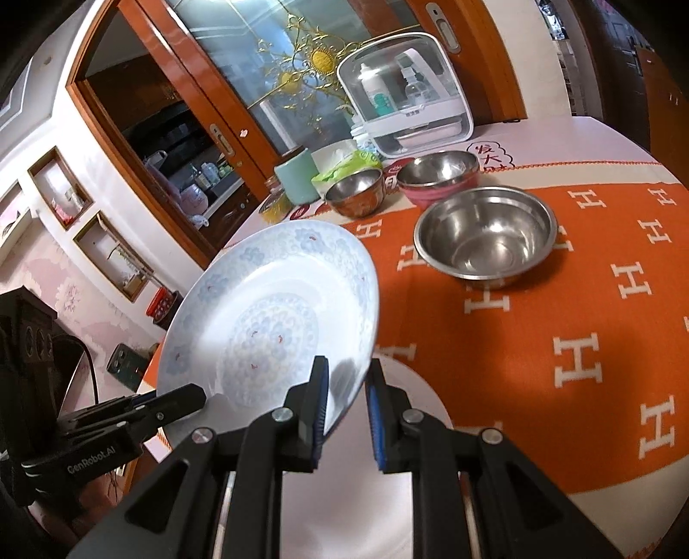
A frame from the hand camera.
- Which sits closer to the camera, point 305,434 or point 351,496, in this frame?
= point 305,434
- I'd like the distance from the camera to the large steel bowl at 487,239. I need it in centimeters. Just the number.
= 26.9
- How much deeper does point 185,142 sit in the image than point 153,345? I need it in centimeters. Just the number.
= 28.1
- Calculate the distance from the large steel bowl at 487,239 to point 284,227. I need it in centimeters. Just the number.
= 22.6
